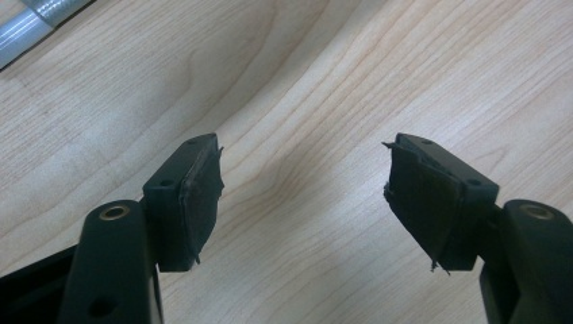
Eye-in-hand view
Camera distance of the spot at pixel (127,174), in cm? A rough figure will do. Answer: That's 14cm.
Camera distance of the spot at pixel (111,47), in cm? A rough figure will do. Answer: That's 14cm.
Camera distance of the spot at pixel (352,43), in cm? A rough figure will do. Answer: That's 15cm.
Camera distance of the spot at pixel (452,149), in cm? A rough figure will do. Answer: That's 15cm.
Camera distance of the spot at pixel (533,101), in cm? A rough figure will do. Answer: That's 15cm.
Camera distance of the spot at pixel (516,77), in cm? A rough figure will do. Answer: That's 15cm.
